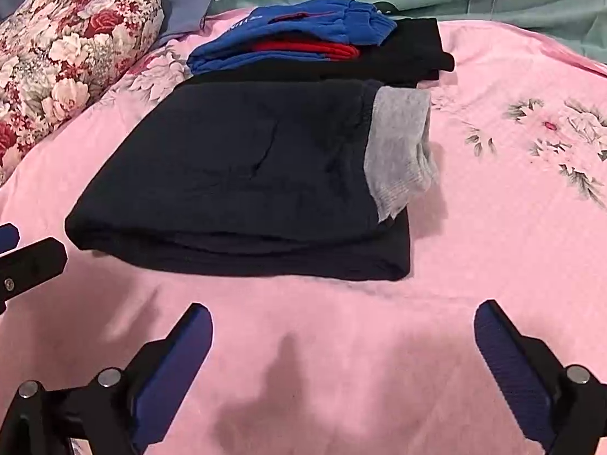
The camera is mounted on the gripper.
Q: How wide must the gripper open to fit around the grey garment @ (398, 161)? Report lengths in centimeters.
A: 3.7 centimeters.
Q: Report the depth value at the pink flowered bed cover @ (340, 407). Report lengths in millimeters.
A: 142 millimeters.
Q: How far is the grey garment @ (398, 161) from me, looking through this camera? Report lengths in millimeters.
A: 173 millimeters.
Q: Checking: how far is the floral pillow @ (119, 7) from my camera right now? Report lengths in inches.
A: 16.4 inches.
